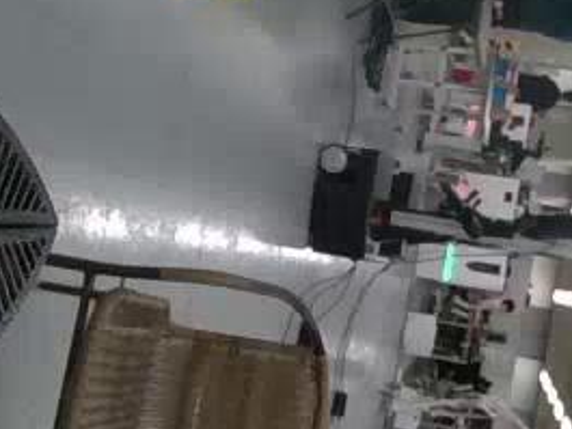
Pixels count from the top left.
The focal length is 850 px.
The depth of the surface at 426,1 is 18.0 feet.
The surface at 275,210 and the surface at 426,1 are 7.5 feet apart.
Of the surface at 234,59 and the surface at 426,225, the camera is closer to the surface at 234,59.
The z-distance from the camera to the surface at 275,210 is 12.9 feet.
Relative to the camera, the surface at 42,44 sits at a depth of 6.4 feet.
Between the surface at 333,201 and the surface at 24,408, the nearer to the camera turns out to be the surface at 24,408.
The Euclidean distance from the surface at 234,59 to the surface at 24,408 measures 5.1 feet.
